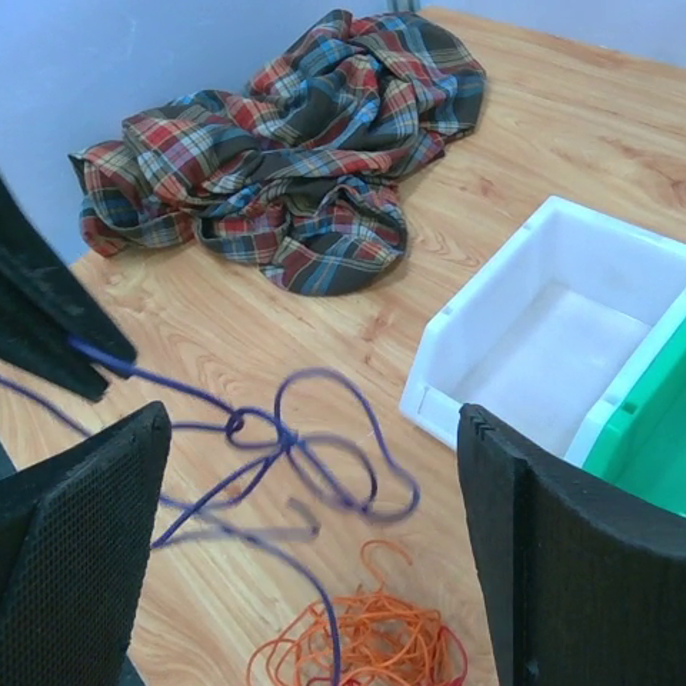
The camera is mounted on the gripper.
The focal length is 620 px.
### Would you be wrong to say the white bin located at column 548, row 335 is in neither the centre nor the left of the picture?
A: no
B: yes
A

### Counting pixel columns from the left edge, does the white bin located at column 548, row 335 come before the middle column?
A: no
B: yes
A

